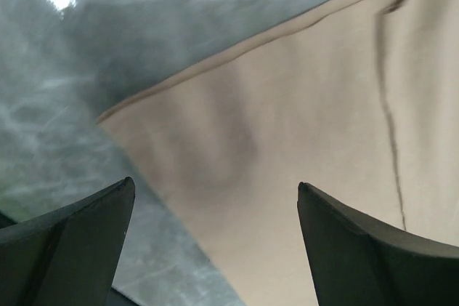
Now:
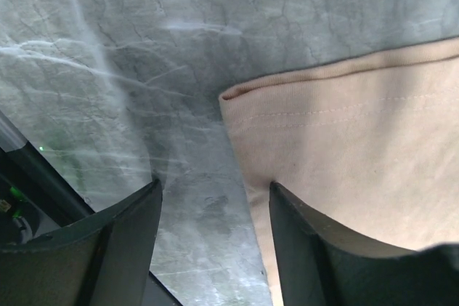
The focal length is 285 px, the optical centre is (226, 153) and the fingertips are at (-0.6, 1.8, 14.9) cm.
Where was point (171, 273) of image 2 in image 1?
[132, 283]
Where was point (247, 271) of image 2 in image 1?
[195, 262]
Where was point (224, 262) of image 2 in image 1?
[170, 259]
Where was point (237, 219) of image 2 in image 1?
[161, 215]
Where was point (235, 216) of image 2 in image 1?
[158, 212]
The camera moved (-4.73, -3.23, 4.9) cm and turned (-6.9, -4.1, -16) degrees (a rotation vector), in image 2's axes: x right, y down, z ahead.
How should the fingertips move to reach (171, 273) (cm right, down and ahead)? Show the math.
In image 1: (132, 283)
Lens distortion: small
With the camera's turn undone = (132, 283) rotated by (6.9, 4.1, 16) degrees = (132, 216)
Disparity in y = 216 - 273 = -57 px
Pixels from centre = 216 - 153 = 63 px
Depth = (focal length · move down - pixels from centre · move ahead) / disparity = (285 · (-3.23) - 63 · 4.9) / (-57) = (-920.55 - 308.7) / (-57) = -1229.25 / (-57) = 21.6 cm
Right of the camera = (x - centre x) · depth / focal length = (171 - 226) · 21.6 / 285 = -4.2 cm
Down from the camera = (y - centre y) · depth / focal length = (273 - 153) · 21.6 / 285 = 9.1 cm
Offset = (right, down, depth) - fingertips = (-4.2, 9.1, 21.6) - (-0.6, 1.8, 14.9) = (-3.6, 7.3, 6.7) cm
Between the fingers? no
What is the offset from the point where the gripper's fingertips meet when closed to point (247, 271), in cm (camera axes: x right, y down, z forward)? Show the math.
In image 1: (195, 262)
Lens distortion: small
With the camera's turn undone = (195, 262) rotated by (6.9, 4.1, 16) degrees = (193, 215)
Disparity in y = 215 - 271 = -56 px
Pixels from centre = 215 - 153 = 62 px
Depth = (focal length · move down - pixels from centre · move ahead) / disparity = (285 · (-3.23) - 62 · 4.9) / (-56) = (-920.55 - 303.8) / (-56) = -1224.35 / (-56) = 21.9 cm
Right of the camera = (x - centre x) · depth / focal length = (247 - 226) · 21.9 / 285 = 1.6 cm
Down from the camera = (y - centre y) · depth / focal length = (271 - 153) · 21.9 / 285 = 9.1 cm
Offset = (right, down, depth) - fingertips = (1.6, 9.1, 21.9) - (-0.6, 1.8, 14.9) = (2.2, 7.3, 7.0) cm
Between the fingers? no
